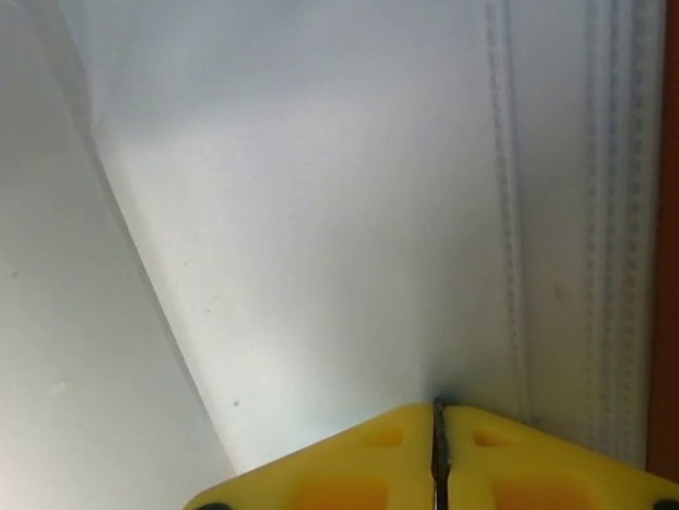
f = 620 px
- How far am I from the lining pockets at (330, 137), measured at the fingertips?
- 4.9 centimetres
